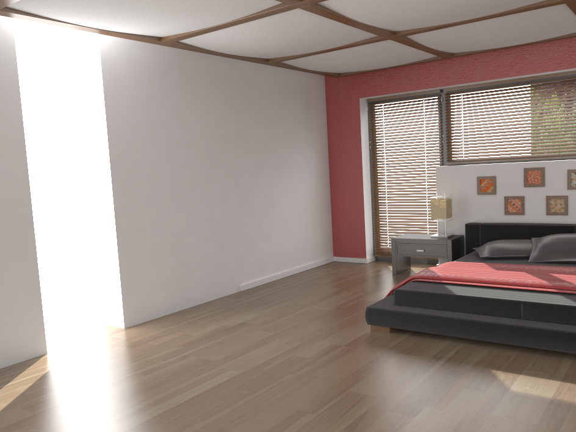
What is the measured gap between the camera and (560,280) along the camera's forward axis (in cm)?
394

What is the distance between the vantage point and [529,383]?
10.1 ft

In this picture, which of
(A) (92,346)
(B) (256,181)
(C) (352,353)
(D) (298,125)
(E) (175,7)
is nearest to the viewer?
(E) (175,7)

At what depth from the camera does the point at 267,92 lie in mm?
6173

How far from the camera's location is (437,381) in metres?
3.16

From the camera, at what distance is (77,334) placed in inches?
179

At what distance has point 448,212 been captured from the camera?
5995 millimetres

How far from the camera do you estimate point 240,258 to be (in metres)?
5.82

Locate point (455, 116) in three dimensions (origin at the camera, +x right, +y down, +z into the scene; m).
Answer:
(1.96, -1.17, 6.41)

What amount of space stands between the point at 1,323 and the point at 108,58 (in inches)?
87.8

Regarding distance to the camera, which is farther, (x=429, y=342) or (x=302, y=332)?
(x=302, y=332)

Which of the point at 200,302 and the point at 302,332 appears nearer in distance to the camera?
the point at 302,332

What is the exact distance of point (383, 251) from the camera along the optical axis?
708cm

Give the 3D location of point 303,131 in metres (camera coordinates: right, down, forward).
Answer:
(0.19, -1.04, 6.75)

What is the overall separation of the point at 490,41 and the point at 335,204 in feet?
9.64

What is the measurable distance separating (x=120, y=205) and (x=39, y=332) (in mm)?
1193

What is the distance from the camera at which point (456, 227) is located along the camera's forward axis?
6.20 m

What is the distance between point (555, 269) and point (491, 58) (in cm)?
257

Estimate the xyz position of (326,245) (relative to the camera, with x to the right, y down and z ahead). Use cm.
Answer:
(50, 39, 719)

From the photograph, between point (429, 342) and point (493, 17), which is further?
point (493, 17)

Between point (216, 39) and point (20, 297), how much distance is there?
98.1 inches

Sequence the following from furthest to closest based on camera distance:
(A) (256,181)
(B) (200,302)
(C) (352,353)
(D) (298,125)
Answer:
(D) (298,125)
(A) (256,181)
(B) (200,302)
(C) (352,353)

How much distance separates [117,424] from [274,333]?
164 centimetres
